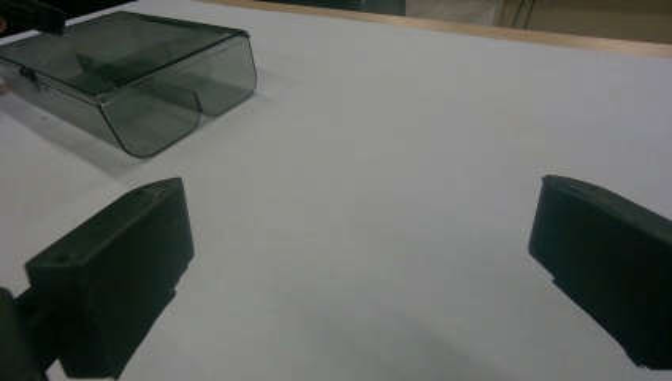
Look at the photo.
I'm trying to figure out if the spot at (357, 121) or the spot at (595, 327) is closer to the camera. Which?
The spot at (595, 327).
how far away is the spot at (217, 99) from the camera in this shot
26.3cm.
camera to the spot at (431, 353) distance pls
12.2cm.
